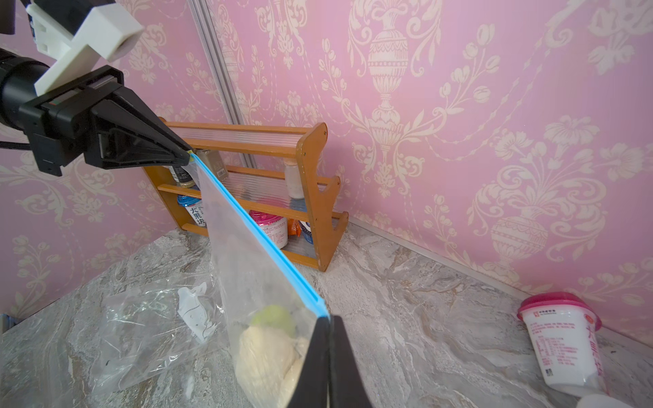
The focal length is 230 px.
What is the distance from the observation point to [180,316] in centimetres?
49.9

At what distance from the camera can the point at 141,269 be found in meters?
0.62

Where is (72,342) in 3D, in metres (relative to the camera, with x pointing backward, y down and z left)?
(-0.479, 0.279, 0.532)

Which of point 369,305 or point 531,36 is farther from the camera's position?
point 369,305

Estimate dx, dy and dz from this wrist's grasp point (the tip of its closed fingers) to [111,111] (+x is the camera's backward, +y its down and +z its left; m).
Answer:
(-0.109, -0.124, 0.194)

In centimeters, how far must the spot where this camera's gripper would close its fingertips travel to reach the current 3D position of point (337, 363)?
2.7

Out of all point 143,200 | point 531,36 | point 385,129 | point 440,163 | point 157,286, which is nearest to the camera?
point 531,36

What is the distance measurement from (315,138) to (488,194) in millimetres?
332

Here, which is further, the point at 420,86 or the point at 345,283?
the point at 345,283

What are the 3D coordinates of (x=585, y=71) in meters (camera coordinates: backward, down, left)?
(-0.284, -0.149, -0.322)

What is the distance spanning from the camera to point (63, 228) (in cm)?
59.3

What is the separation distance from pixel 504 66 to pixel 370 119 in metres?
0.24

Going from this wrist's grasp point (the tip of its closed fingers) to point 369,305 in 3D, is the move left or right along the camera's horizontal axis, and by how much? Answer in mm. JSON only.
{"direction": "right", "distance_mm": 87}

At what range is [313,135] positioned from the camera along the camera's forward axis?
39.6 centimetres

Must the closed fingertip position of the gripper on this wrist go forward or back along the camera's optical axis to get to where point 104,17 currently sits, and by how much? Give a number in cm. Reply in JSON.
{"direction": "forward", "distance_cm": 6.6}

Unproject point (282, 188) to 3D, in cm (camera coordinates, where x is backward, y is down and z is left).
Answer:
(-56.0, -2.6, 10.8)

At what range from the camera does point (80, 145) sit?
21.6cm

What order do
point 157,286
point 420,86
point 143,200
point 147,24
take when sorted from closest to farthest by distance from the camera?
point 420,86 → point 157,286 → point 147,24 → point 143,200

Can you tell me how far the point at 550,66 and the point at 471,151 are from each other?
0.462ft

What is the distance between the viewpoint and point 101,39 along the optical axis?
16.8 cm

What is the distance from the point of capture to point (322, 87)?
0.55 meters

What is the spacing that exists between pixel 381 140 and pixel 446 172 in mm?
149

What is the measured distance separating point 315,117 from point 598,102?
0.50 m

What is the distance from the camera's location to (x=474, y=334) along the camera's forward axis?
1.345 feet

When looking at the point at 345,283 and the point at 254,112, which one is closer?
the point at 345,283

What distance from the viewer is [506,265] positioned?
1.546 ft

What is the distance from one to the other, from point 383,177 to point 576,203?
32.8 cm
